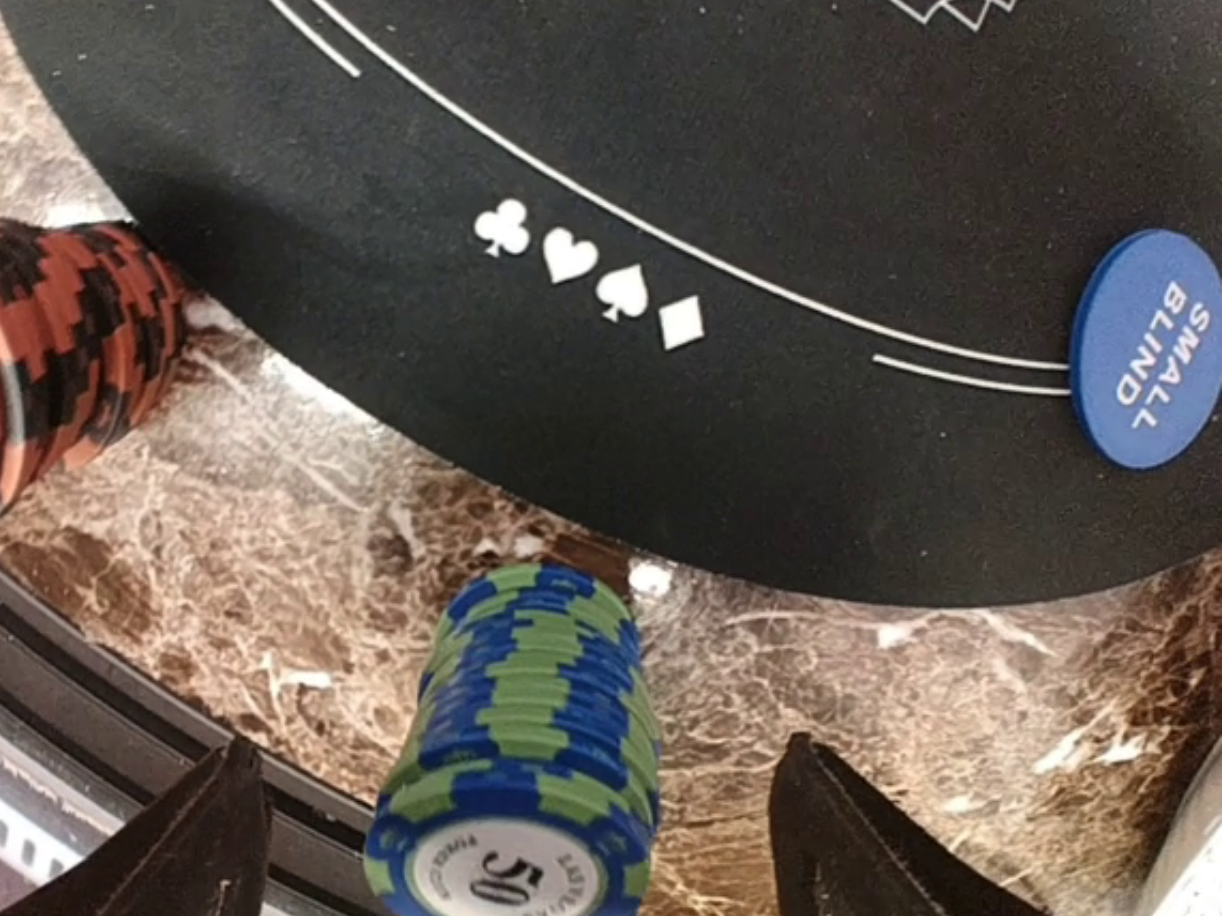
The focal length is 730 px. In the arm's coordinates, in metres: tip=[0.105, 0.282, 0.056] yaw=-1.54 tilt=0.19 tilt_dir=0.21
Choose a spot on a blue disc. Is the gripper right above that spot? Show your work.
Blue disc: at (1143, 343)
Going straight down, the gripper lands at: (520, 791)
Offset right in the picture ≈ 0.123 m
Offset up in the picture ≈ 0.060 m
Picture right, in the arm's axes = (cos(yaw), sin(yaw)) = (cos(-1.54), sin(-1.54)) = (0.031, -1.000)
Picture up, in the arm's axes = (-sin(yaw), cos(yaw)) = (1.000, 0.031)
Move = offset right * picture right + offset up * picture up = 0.123 * (0.031, -1.000) + 0.060 * (1.000, 0.031) = (0.064, -0.121) m
New position = tip + move = (0.105, 0.282) + (0.064, -0.121) = (0.169, 0.161) m
Length of the move = sqrt(0.064^2 + (-0.121)^2) = 0.137 m
Lined up (within 0.02 m)? 0.137 >= 0.02, so no
